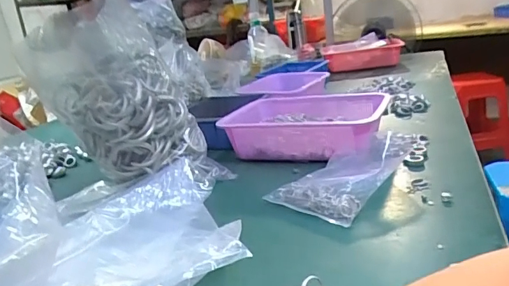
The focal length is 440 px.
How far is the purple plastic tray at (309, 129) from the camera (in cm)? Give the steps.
Edge pixels: (216, 126), (382, 116)
True span: about 33.8 cm
Span in pixels = sqrt((382 - 216)^2 + (126 - 116)^2) = 166 px
Distance = focal length * true span / span in pixels = 440 * 33.8 / 166 = 89.6 cm
